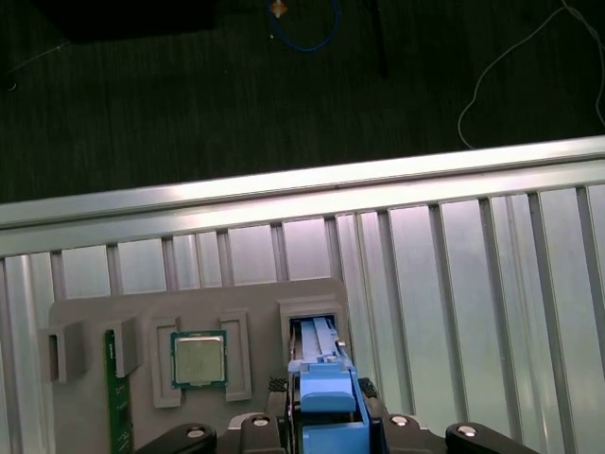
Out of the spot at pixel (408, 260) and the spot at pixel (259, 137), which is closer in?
the spot at pixel (408, 260)
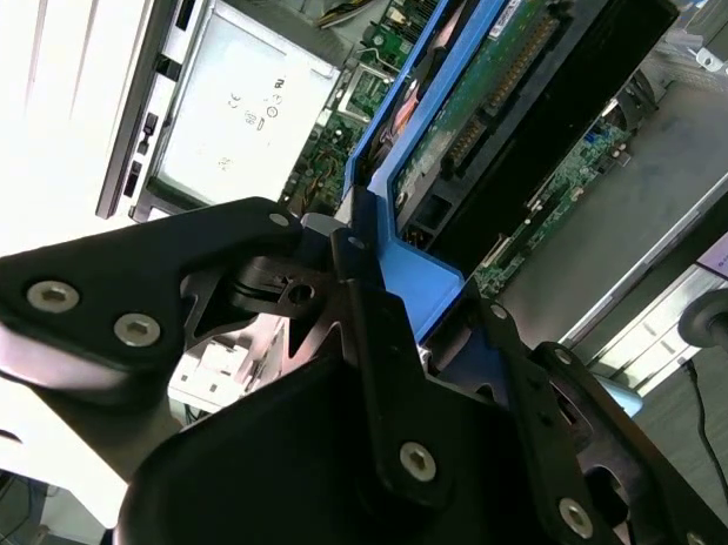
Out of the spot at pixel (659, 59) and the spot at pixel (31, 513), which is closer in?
the spot at pixel (659, 59)
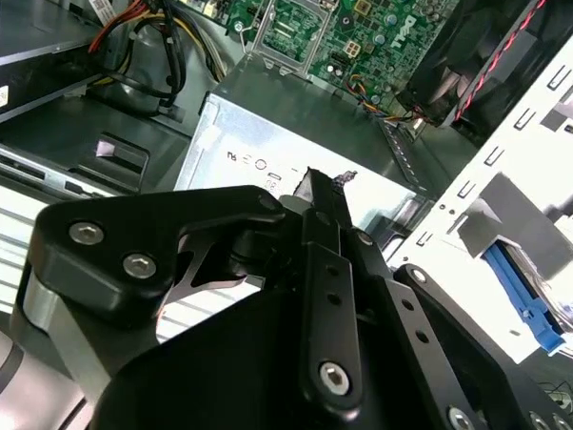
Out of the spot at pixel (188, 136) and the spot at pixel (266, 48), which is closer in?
the spot at pixel (266, 48)
